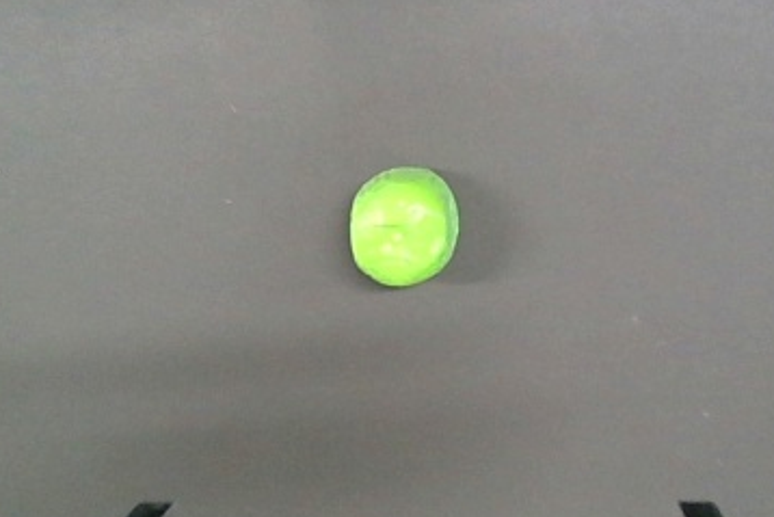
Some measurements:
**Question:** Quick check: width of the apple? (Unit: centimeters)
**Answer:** ~6.9 cm

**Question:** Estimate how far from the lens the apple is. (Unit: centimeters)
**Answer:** ~50.6 cm

